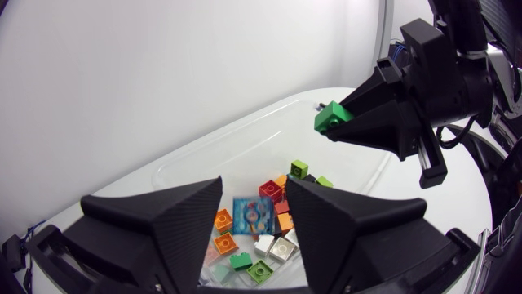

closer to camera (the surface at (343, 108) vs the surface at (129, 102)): surface at (343, 108)
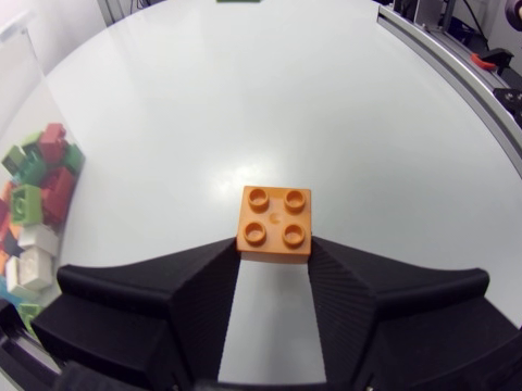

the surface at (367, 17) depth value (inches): 14
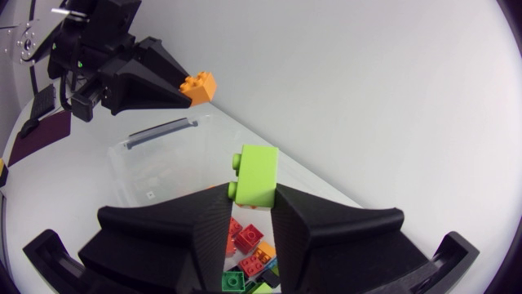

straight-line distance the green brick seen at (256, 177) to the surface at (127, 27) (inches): 8
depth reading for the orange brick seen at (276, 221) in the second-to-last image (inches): 4
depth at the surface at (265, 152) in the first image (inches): 12
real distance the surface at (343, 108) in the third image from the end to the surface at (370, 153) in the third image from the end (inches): 14
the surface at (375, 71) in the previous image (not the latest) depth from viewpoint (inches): 10
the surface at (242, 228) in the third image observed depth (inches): 12
